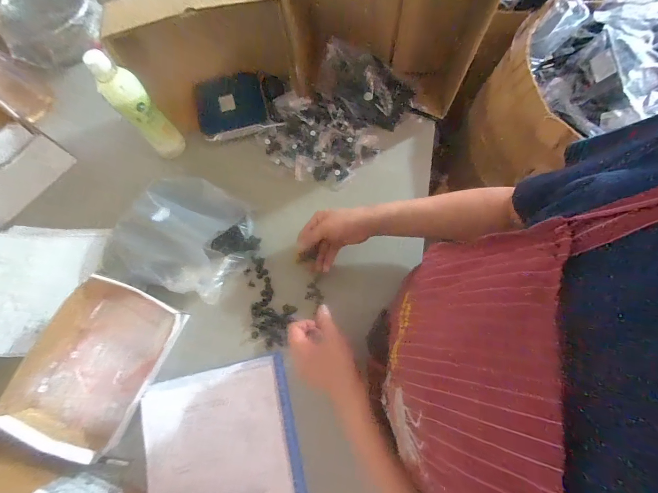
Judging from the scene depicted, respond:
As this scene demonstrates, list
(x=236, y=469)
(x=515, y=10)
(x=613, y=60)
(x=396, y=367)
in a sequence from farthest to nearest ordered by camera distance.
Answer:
(x=515, y=10) → (x=613, y=60) → (x=236, y=469) → (x=396, y=367)

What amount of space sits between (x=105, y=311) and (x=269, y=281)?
276 millimetres

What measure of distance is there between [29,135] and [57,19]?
31.1 centimetres

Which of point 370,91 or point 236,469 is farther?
point 370,91

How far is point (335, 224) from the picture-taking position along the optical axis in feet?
1.55

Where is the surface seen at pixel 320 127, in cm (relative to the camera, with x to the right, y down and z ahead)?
(-1.7, -24.6, 60.6)

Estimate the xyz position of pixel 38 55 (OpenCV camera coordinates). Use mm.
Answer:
(-647, -426, 654)

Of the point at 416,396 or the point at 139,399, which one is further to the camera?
the point at 139,399

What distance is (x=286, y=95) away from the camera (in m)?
0.61

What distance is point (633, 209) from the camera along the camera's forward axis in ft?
0.57

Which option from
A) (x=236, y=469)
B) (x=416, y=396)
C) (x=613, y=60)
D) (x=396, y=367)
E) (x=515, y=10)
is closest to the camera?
(x=416, y=396)

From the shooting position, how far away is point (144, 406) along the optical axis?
1.515 ft

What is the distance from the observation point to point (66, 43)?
26.59 inches

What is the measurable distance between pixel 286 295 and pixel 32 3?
0.83 m

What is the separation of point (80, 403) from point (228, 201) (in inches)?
15.50

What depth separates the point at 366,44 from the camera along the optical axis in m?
0.57

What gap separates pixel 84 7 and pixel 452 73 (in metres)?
0.85

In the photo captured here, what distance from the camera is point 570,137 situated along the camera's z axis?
1.580 ft

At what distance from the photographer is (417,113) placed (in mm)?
624

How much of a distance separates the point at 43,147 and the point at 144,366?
18.89 inches

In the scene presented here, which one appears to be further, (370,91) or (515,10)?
(515,10)

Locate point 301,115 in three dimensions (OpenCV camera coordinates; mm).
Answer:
(-57, -273, 613)

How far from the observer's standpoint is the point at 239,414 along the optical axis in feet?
1.53
